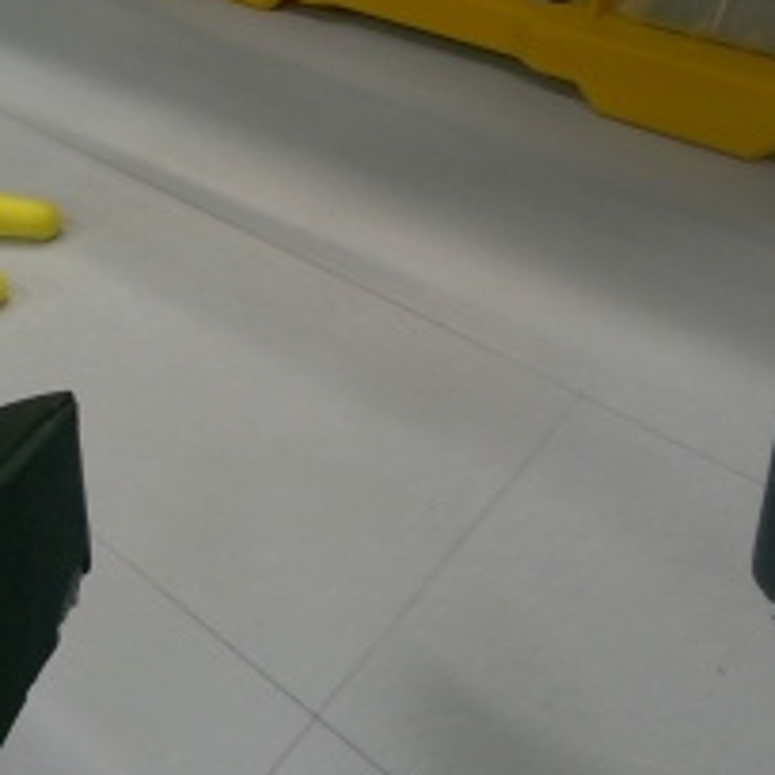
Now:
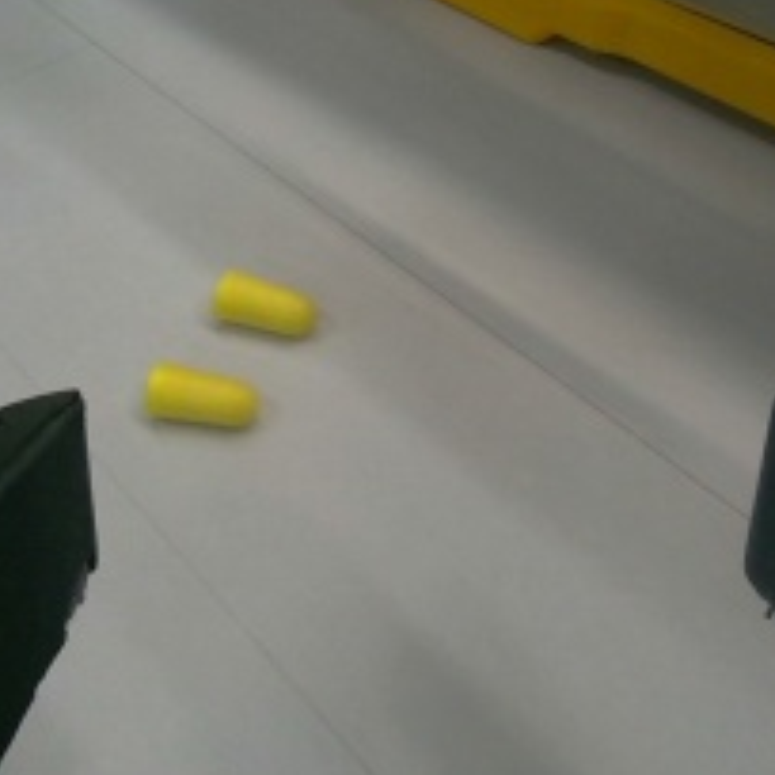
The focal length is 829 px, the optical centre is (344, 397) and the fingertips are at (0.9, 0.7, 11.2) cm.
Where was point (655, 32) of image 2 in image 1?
out of view
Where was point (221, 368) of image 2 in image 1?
out of view
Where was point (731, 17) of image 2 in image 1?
out of view
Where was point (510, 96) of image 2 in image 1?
[246, 49]
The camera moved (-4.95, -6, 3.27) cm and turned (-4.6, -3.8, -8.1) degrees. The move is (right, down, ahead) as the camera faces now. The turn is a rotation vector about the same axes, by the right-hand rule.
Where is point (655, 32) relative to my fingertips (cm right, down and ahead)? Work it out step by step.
Same point in image 1: out of view, so can't triangulate
Depth ≈ 24.6 cm
Right of the camera ≈ 9.3 cm
Down from the camera ≈ -11.0 cm
From the fingertips = (right, down, depth) − fingertips = (9.3, -11.0, 24.6) − (0.9, 0.7, 11.2) = (8.4, -11.7, 13.4) cm
Is that point where the fingertips would close? no
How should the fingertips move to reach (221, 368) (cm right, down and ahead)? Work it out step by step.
Same point in image 1: out of view, so can't triangulate
Depth ≈ 20.2 cm
Right of the camera = (x − centre x) × depth ÷ focal length = (221 − 344) × 20.2 ÷ 829 = -3.0 cm
Down from the camera = (y − centre y) × depth ÷ focal length = (368 − 397) × 20.2 ÷ 829 = -0.7 cm
From the fingertips = (right, down, depth) − fingertips = (-3.0, -0.7, 20.2) − (0.9, 0.7, 11.2) = (-3.9, -1.4, 9.0) cm
Is that point where the fingertips would close? no
